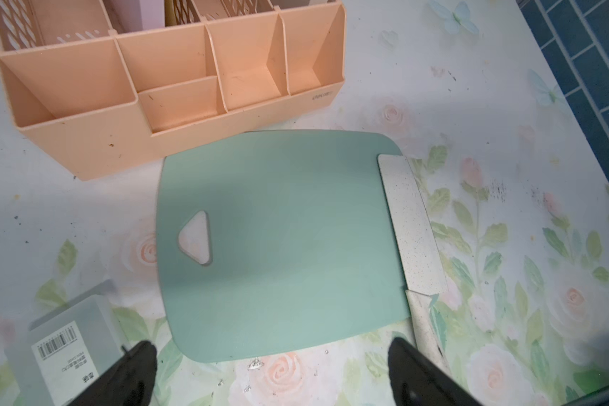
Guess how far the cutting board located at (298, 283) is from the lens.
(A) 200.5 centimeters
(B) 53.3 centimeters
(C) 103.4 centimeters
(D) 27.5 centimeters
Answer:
(D)
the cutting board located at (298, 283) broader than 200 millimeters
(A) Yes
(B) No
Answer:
(A)
